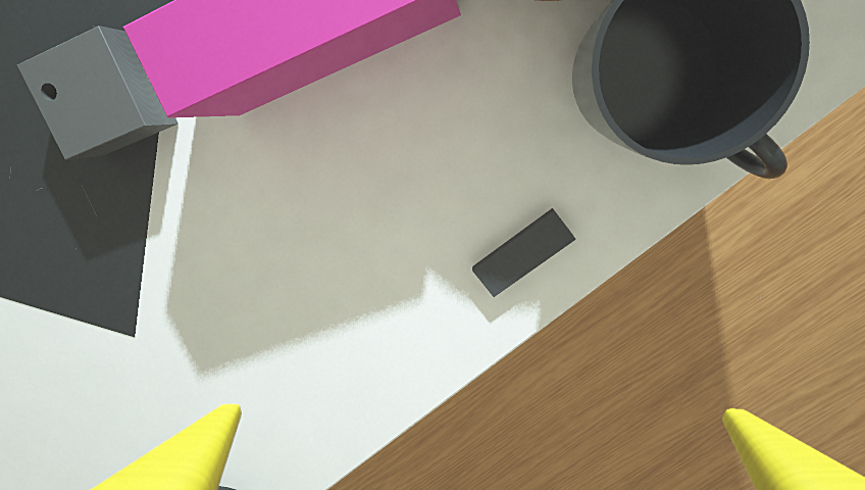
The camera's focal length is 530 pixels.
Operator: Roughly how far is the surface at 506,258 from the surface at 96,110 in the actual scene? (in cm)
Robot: 28
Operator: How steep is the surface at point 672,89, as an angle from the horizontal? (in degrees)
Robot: 0
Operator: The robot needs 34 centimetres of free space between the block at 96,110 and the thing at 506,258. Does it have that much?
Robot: no
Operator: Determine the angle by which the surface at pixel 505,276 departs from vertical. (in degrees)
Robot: 90
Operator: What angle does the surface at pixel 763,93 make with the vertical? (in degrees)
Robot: 1
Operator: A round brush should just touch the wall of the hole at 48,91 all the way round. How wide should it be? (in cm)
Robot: 1
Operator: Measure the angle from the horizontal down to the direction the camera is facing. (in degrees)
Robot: 74
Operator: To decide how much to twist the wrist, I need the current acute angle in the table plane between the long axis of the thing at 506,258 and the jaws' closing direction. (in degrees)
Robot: 40
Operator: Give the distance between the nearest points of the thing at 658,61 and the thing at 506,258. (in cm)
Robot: 6
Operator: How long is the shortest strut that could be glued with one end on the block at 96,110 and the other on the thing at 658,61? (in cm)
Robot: 27
